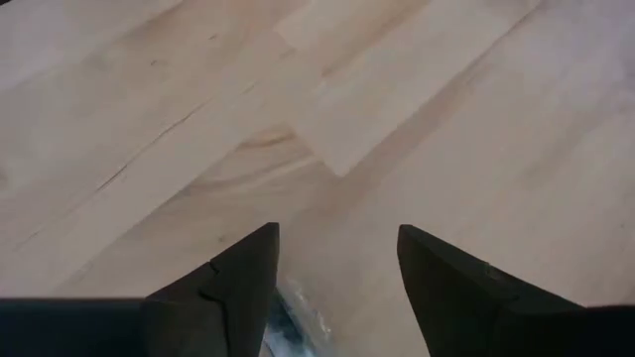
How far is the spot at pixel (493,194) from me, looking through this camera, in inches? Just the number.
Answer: 6.4
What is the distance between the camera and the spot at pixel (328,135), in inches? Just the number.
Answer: 6.5
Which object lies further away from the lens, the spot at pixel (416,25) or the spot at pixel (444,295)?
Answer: spot at pixel (416,25)
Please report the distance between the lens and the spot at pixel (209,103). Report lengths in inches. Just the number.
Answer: 6.5
